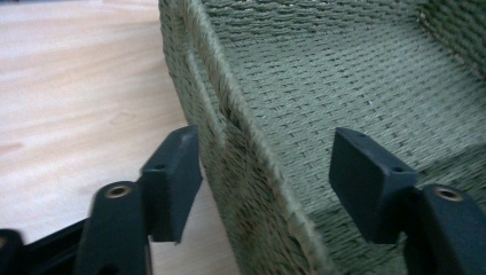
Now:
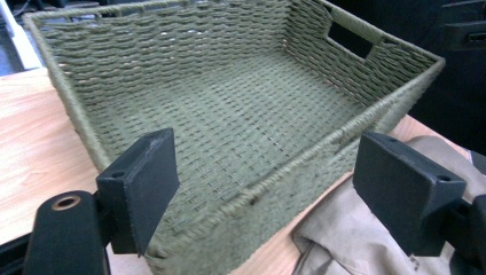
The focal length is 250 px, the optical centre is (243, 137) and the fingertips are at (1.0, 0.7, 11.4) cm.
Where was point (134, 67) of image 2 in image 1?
[248, 8]
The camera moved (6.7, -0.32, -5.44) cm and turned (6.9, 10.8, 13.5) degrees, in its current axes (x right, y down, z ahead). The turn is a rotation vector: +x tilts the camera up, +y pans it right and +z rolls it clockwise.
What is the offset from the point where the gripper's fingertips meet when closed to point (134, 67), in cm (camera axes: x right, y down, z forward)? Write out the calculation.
Same point in image 1: (248, 8)
Lens distortion: small
Without the rotation = (248, 8) rotated by (-6.9, -10.8, -13.5) degrees = (176, 49)
Shift in x = 176 - 134 = 42 px
Pixels from centre = 176 - 243 = -67 px
Depth = (focal length × move right - pixels from centre × move ahead) / shift = (250 × 6.7 - (-67) × (-5.44)) / 42 = (1675 - 364.48) / 42 = 1310.52 / 42 = 31.2 cm
Right of the camera ≈ -13.6 cm
Down from the camera ≈ -8.9 cm
From the fingertips = (right, down, depth) - fingertips = (-13.6, -8.9, 31.2) - (1.0, 0.7, 11.4) = (-14.6, -9.6, 19.8) cm
Between the fingers? no
